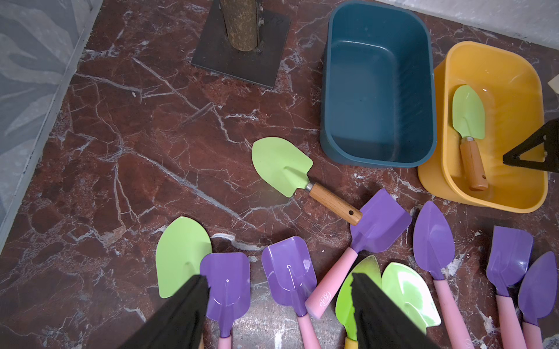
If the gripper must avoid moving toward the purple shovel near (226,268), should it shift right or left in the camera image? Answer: right
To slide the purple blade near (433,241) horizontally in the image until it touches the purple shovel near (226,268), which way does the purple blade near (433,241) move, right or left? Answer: left
